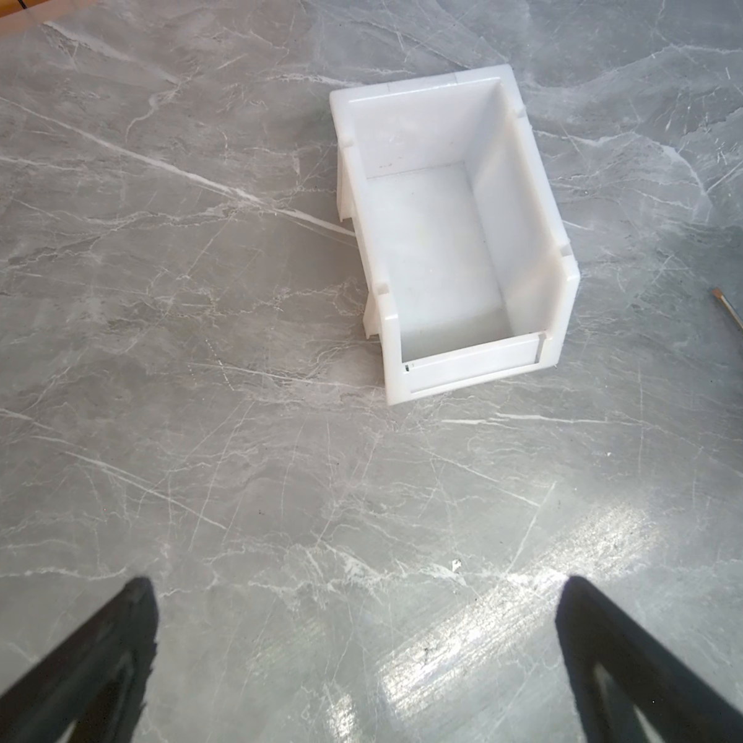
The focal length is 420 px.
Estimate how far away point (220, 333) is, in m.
0.303
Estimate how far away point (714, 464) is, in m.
0.310
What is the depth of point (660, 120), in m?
0.367
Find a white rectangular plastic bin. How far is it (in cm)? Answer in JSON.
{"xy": [447, 202], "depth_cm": 33.4}
